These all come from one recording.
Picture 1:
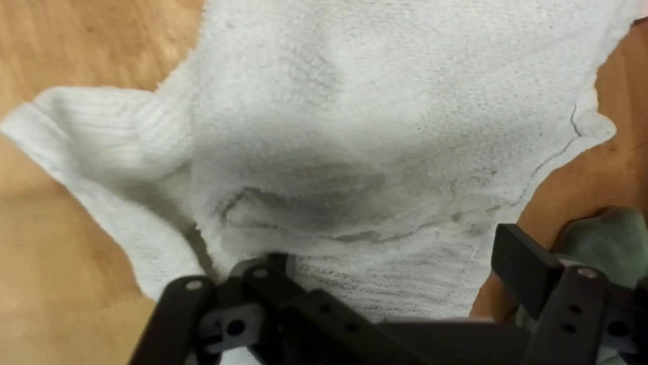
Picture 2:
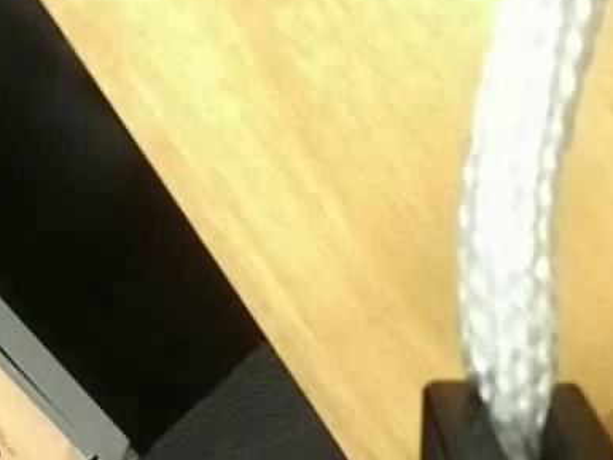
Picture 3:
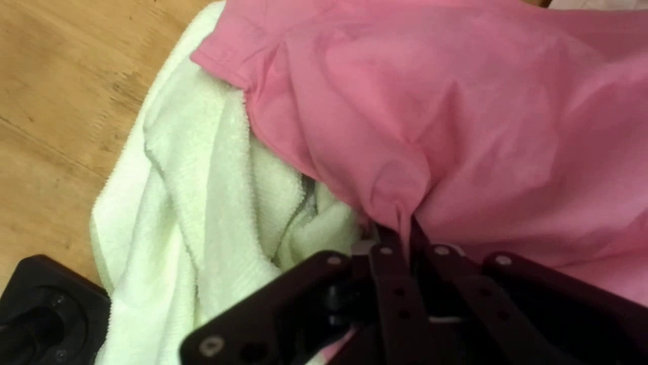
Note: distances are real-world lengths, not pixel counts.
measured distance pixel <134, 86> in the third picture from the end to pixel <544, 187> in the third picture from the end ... 22.5 centimeters
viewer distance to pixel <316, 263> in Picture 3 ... 11.4 centimeters
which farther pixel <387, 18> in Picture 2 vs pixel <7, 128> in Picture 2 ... Pixel <7, 128> in Picture 2
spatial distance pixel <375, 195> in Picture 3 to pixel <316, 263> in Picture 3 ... 4.4 centimeters
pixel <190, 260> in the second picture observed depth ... 102.7 centimeters
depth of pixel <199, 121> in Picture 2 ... 31.2 centimeters
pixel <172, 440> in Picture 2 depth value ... 137.9 centimeters
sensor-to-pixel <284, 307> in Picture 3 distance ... 9.4 centimeters
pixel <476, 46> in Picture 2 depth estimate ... 28.5 centimeters
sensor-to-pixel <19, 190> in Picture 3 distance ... 25.9 centimeters
